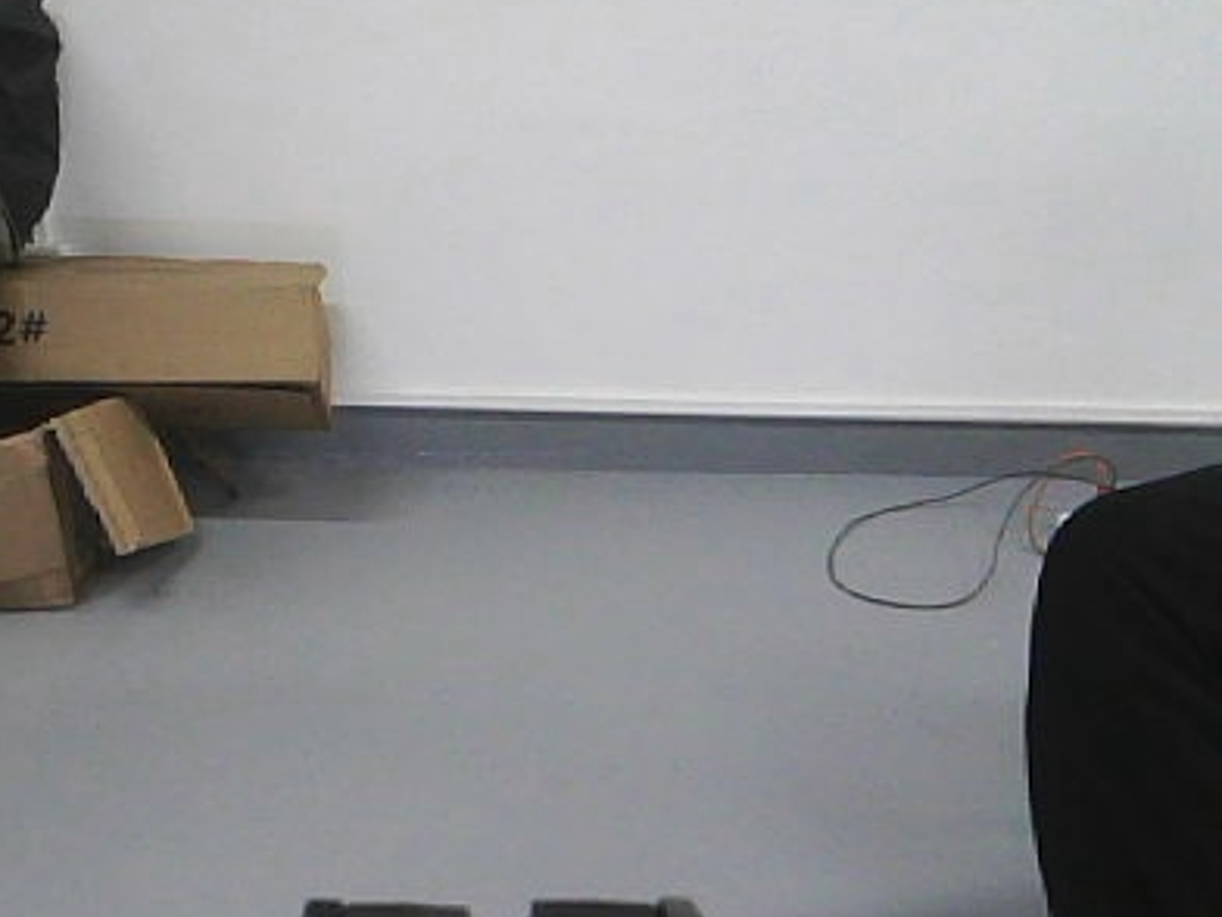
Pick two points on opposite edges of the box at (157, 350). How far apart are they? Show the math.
True span ≈ 25.1 cm
Endpoints: (157, 260), (157, 422)
Span in the image = 422 - 260 = 162 px
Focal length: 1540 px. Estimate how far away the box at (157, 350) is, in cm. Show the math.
Depth = focal length · true span / span in the image = 1540 · 25.1 / 162 = 238.6 cm
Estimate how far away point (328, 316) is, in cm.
249.8
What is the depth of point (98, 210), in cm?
242.0
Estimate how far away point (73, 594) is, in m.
2.14
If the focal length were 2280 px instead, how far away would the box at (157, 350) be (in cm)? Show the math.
Depth = focal length · true span / span in the image = 2280 · 25.1 / 162 = 353.3 cm
